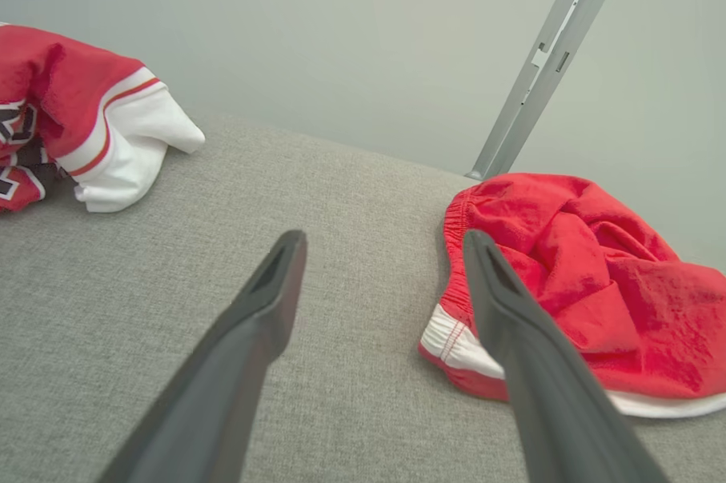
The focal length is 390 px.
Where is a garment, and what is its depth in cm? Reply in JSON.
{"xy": [14, 102], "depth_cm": 18.4}
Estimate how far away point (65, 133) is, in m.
0.20
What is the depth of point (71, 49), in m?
0.20
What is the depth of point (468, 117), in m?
0.73
